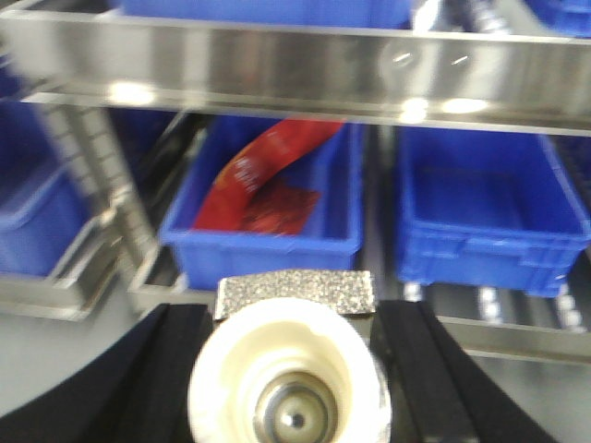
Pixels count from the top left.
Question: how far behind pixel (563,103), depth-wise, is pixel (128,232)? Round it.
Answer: Approximately 42 cm

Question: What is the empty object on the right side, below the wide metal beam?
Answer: A blue plastic bin

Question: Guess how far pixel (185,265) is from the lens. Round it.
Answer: Approximately 88 cm

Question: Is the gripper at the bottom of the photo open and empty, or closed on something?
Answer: It is closed on a round, cream-white object.

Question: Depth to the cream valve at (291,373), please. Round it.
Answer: Approximately 11 cm

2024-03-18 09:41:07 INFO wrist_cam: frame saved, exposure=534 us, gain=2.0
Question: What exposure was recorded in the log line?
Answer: The recorded exposure was 534 us.

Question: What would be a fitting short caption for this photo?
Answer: Gripper holding a part near storage racks

